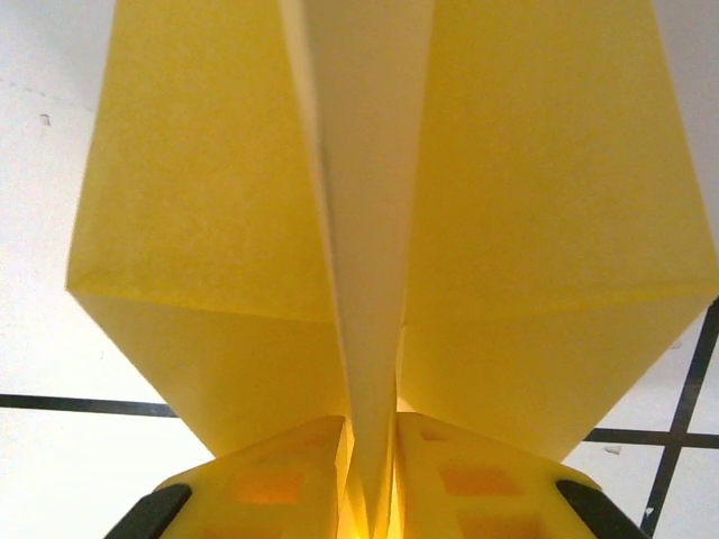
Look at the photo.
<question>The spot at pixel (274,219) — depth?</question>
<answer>Approximately 81 mm.</answer>
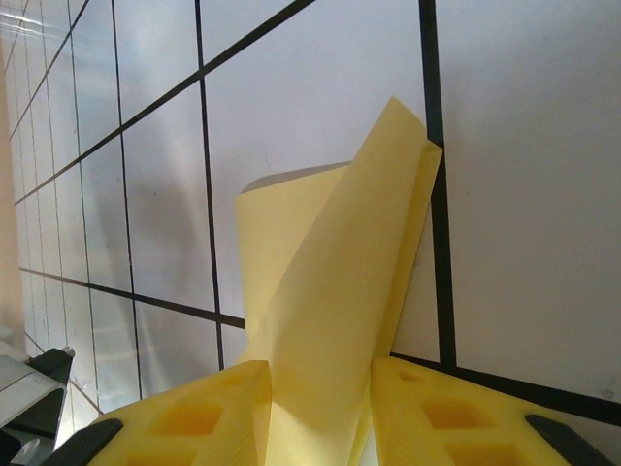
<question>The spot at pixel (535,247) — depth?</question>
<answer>Approximately 71 mm.</answer>
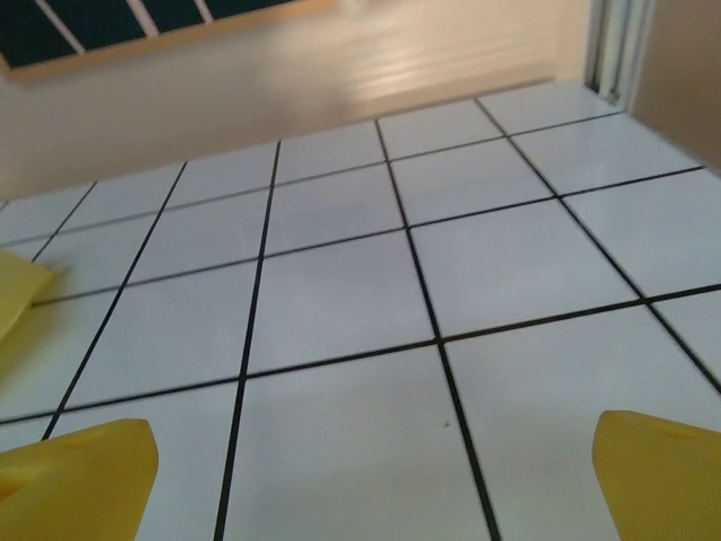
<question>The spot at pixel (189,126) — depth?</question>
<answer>Approximately 466 mm.</answer>
